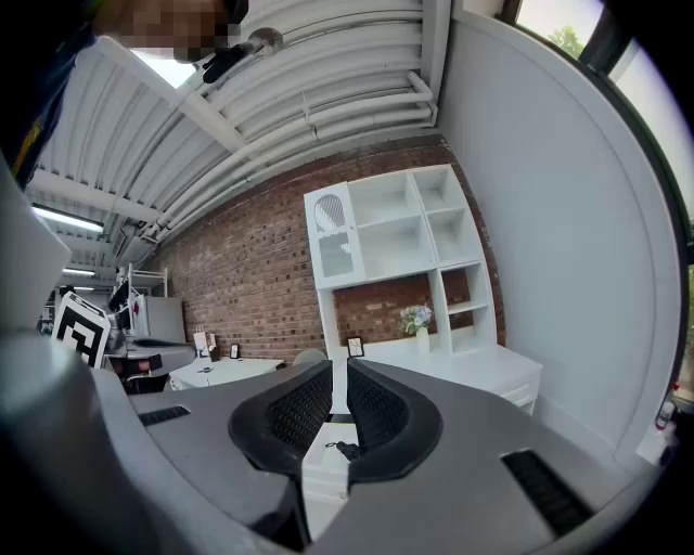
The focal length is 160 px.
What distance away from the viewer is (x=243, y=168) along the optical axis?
1.201m

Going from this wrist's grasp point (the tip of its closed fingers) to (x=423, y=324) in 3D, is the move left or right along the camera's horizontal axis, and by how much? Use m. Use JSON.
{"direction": "right", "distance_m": 0.450}

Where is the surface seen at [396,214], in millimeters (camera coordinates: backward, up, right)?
(-1109, 459, 368)

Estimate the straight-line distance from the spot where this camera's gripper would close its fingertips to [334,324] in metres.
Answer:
1.030

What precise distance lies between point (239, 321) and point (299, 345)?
666mm

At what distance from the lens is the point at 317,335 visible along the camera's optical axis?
1.231 metres

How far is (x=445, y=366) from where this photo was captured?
0.678 meters

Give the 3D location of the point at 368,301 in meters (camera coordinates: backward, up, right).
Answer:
(-1.173, -0.174, 0.167)

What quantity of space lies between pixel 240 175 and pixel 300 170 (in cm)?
58.4

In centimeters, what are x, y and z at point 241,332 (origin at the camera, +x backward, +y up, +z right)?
(-136.7, -51.5, -98.1)

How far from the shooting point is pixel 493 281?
3.189ft

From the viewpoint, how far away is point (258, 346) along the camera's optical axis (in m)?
1.321

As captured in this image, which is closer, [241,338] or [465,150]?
[465,150]

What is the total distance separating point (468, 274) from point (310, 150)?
62.81 inches

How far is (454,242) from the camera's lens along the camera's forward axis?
3.328 feet

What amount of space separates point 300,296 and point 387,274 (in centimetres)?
72.7

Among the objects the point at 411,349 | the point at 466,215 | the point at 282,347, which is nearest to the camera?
the point at 466,215

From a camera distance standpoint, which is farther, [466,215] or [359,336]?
[359,336]

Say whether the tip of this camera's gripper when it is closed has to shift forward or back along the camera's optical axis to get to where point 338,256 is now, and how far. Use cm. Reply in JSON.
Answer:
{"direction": "forward", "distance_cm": 81.9}

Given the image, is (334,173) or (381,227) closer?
(381,227)

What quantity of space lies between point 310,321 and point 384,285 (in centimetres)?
62.7

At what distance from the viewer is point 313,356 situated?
117.3 centimetres

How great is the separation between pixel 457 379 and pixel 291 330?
1.166m

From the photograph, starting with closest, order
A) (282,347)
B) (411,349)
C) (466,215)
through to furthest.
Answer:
(466,215)
(411,349)
(282,347)

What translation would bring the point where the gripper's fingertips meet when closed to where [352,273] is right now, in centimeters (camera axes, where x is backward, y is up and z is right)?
(-79.1, 7.6, 5.0)

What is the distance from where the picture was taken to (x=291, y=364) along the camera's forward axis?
1252 millimetres

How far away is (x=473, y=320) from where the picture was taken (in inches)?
37.04
